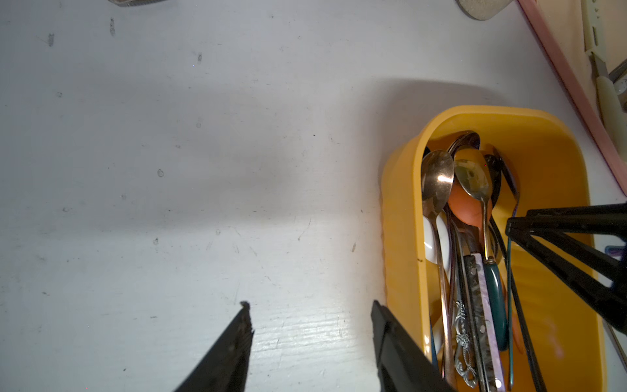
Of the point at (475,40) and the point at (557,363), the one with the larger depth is the point at (475,40).
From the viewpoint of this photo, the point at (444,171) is 18 centimeters away.
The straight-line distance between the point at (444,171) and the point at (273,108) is 15 centimeters.
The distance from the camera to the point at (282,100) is 19 centimeters.
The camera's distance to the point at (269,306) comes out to 18 centimeters.
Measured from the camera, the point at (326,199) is 20 centimeters away.
